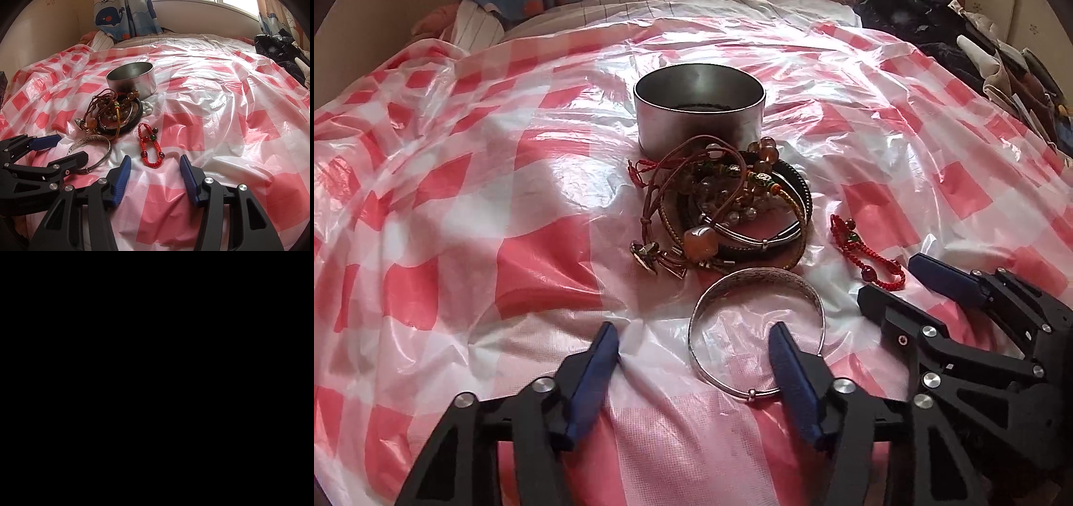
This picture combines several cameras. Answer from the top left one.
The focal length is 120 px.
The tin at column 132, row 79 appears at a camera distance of 7.5 in.
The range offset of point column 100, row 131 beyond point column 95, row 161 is 1.5 in.
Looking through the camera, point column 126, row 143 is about 5.7 in away.
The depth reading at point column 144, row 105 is 7.6 in.
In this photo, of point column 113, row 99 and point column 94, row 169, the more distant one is point column 113, row 99.
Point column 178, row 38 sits 26.7 in from the camera.
